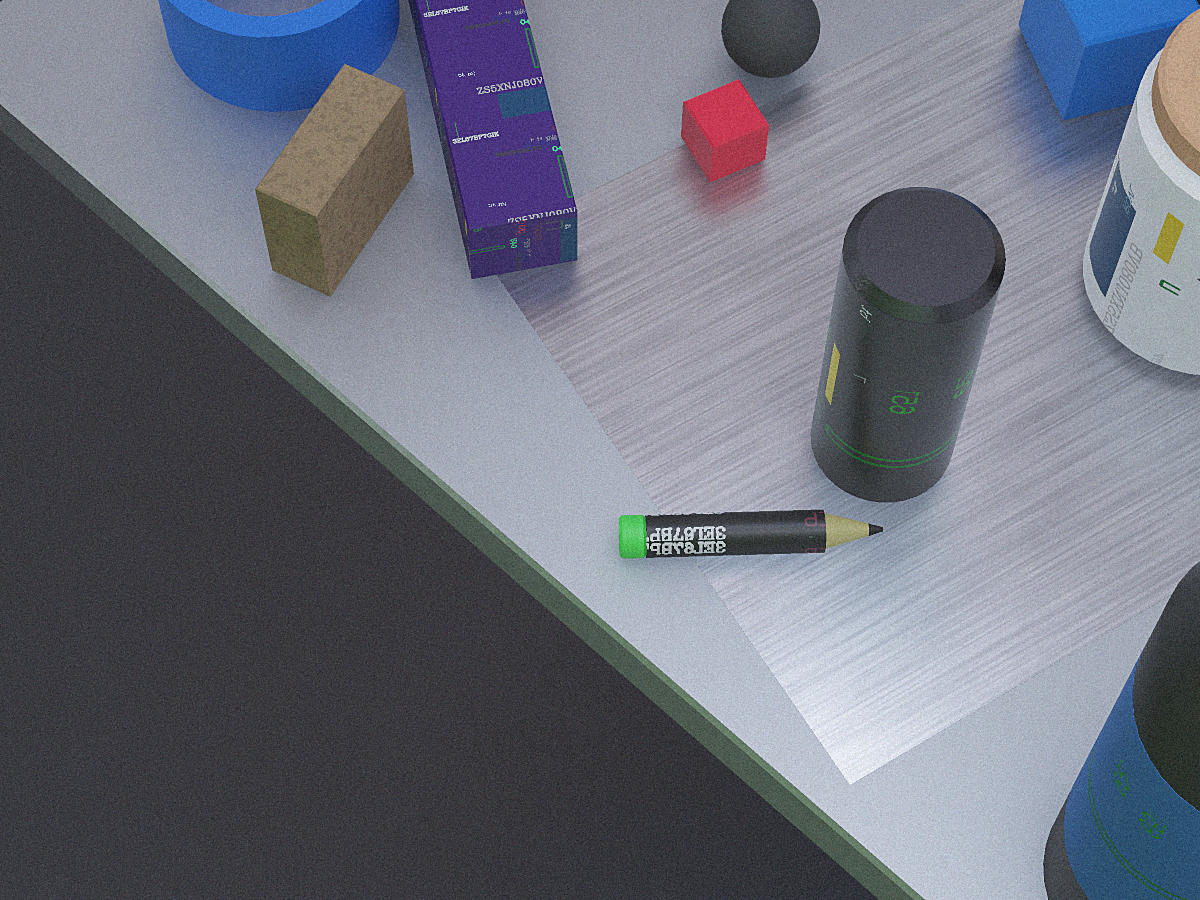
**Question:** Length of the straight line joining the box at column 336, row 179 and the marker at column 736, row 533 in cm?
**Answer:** 19.7cm.

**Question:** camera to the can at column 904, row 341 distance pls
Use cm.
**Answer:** 77.3cm.

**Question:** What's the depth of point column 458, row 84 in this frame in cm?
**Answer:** 92.3cm.

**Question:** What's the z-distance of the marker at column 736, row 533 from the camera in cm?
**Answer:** 85.4cm.

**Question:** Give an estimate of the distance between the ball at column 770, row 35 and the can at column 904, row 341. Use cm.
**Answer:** 21.1cm.

